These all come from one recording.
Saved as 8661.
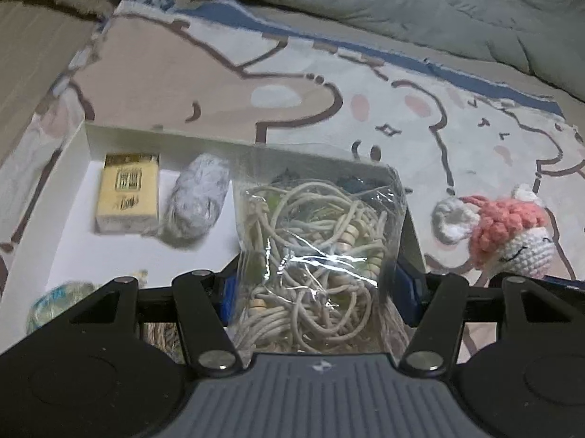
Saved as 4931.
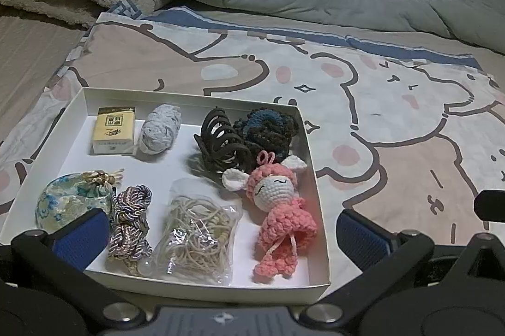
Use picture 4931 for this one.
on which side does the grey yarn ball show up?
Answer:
Left.
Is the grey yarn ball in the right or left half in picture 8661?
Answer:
Left.
